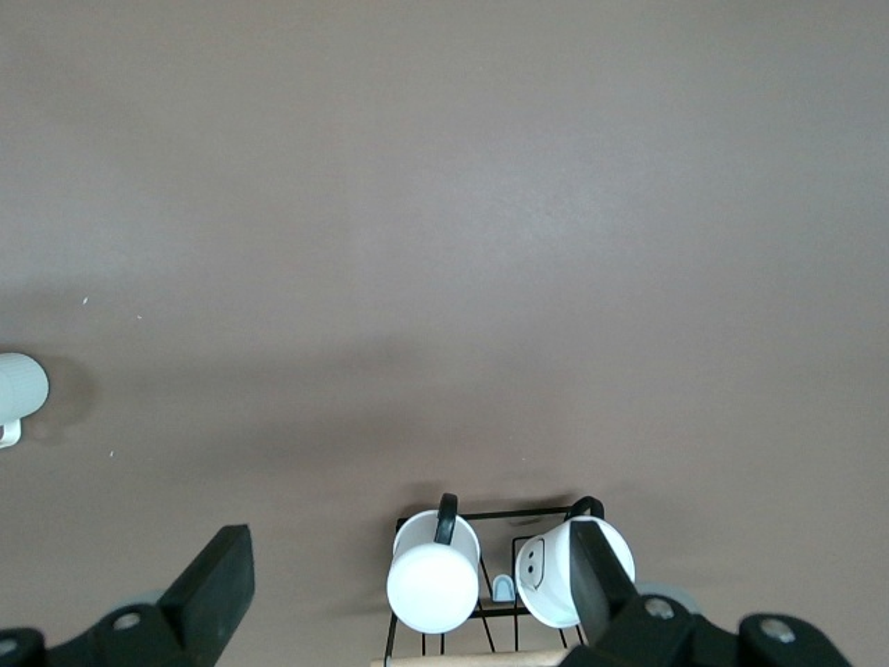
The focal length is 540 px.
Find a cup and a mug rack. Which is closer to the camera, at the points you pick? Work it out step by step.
Cup: at (434, 573), depth ~ 50.1 cm
Mug rack: at (514, 614), depth ~ 59.7 cm
Compare the depths: 50.1 < 59.7
Closer to the camera: cup
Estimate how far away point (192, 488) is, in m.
0.650
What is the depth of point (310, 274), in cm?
61.5
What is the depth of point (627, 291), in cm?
61.4
